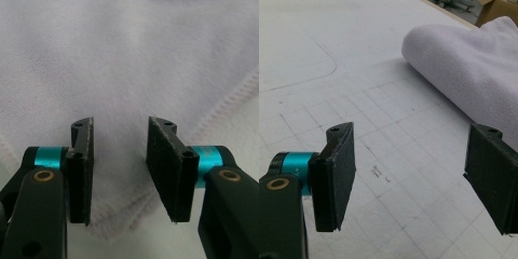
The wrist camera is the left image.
### Tell me: the folded white towel at pixel 111,69 or the point at 179,157, which is nearer the camera?
[A] the point at 179,157
[B] the folded white towel at pixel 111,69
A

### Give me the direct distance from the point at 45,27 to the folded white towel at pixel 111,69.
[A] 6.6 centimeters
[B] 11.2 centimeters
A

### the camera and the point at 50,111 less than 7 centimeters apart?
[A] Yes
[B] No
B

### distance from camera to the point at 207,62?
[A] 119.4 centimeters
[B] 17.0 centimeters
[C] 62.3 centimeters
[D] 32.5 centimeters
B

### What distance is the point at 258,225 from the camera at?
[A] 5.7 centimeters
[B] 12.2 centimeters
A

### Estimate how far from the lens the point at 114,153 is.
[A] 25.5 centimeters
[B] 53.1 centimeters
[C] 110.5 centimeters
[D] 12.2 centimeters
D

### Quick one: depth of the point at 250,52?
[A] 8.1 centimeters
[B] 17.1 centimeters
B

